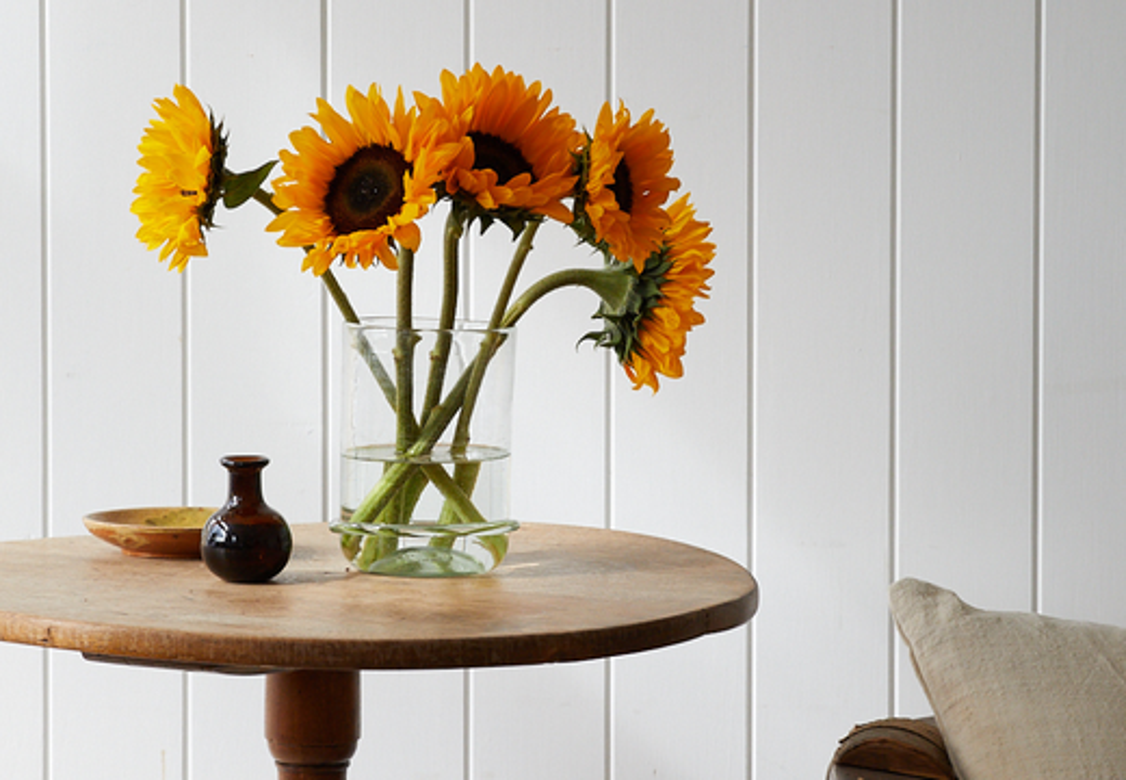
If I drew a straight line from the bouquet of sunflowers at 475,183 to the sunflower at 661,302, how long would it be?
Best guess: 0.7ft.
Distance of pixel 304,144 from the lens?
About 5.0ft from the camera.
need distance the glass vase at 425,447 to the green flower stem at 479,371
The distance is about 0.3ft.
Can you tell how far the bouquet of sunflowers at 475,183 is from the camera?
Depth: 5.0ft.
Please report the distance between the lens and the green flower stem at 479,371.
Looks like 5.3ft.
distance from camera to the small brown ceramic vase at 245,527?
The depth is 5.2ft.
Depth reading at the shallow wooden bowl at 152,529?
It's about 5.6ft away.
